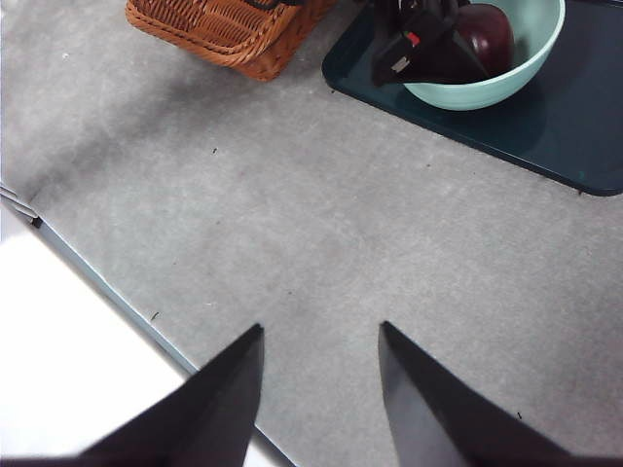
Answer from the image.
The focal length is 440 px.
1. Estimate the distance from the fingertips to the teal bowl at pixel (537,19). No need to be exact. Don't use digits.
Thirty centimetres.
